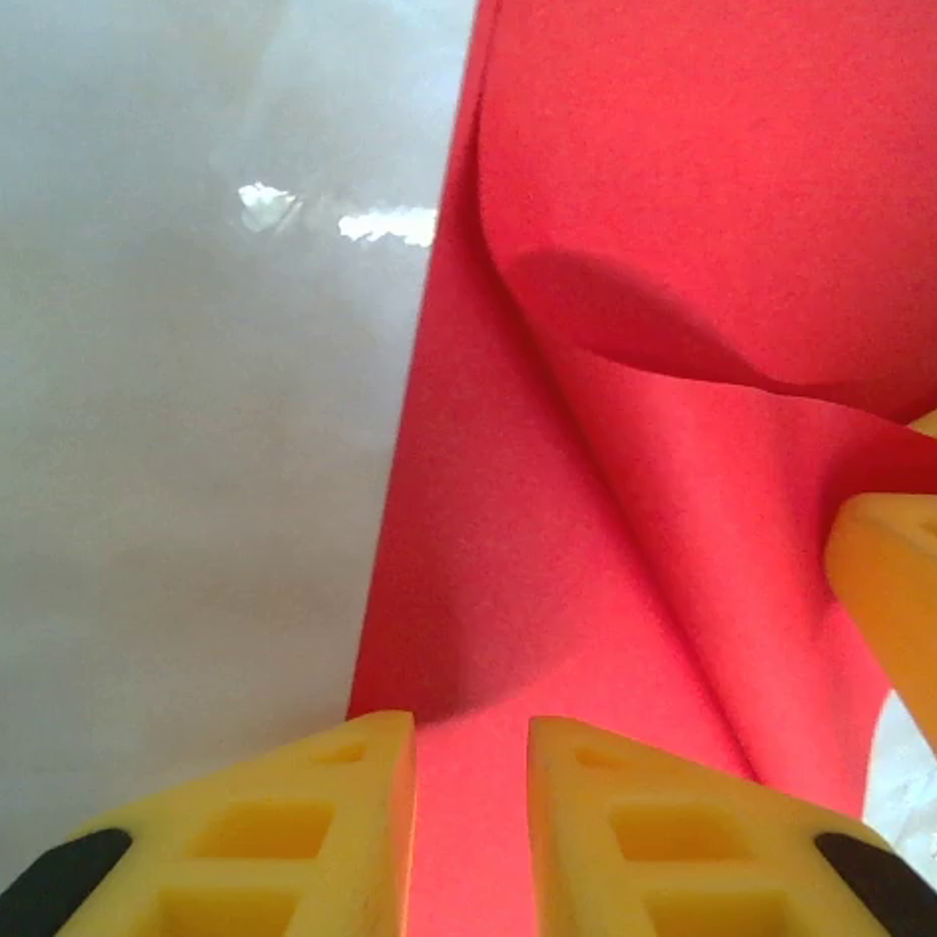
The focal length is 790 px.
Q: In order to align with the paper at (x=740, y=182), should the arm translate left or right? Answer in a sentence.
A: To line up with the paper at (x=740, y=182), the gripper must shift right.
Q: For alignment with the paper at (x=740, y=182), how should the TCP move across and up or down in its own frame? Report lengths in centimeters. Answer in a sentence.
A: Aligning the claw with the paper at (x=740, y=182) in the tool frame takes 3.1 cm right and 6.1 cm up.
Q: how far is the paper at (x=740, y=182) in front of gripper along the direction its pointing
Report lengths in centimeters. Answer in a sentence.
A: Counting only the direction the gripper points, the paper at (x=740, y=182) is ahead of the jaw tips by 2.9 cm.
